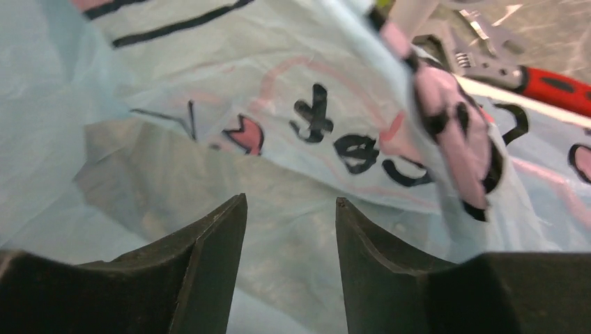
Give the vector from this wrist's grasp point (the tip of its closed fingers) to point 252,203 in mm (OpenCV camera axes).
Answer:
(-31, 10, 83)

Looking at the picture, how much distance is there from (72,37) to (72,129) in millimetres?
76

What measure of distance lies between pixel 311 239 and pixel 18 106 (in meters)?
0.231

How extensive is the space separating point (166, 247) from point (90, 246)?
0.164m

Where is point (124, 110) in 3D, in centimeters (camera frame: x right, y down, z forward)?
(-13.6, -4.2, 23.2)

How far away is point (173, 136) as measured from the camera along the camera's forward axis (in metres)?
0.235

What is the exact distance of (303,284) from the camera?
22.3 centimetres

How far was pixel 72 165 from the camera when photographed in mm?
215

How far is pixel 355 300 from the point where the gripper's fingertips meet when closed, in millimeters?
67

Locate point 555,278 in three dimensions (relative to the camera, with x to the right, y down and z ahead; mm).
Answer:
(27, 12, 32)

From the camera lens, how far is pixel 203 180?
230 mm

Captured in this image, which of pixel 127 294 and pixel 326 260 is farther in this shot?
pixel 326 260

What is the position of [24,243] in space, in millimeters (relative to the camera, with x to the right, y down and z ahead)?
(-181, 51, 196)

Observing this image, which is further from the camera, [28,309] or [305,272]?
[305,272]

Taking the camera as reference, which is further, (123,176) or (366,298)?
(123,176)

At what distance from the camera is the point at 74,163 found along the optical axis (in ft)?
0.709

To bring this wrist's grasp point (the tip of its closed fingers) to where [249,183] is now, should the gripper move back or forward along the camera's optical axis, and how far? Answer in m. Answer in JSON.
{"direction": "forward", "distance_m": 0.086}

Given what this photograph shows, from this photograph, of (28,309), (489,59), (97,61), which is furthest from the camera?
(489,59)

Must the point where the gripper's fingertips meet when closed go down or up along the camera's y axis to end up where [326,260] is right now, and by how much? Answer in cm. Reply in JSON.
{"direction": "down", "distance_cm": 5.4}

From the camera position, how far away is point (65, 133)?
0.219 meters

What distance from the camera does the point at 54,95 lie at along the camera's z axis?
0.222 meters

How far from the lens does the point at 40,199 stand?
205 millimetres

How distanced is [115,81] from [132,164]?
0.215 ft

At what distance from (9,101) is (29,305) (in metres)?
0.254

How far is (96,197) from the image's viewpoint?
0.699 feet

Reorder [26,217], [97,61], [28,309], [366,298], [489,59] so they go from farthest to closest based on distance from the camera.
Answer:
[489,59], [97,61], [26,217], [366,298], [28,309]

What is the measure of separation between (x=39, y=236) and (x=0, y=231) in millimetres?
22
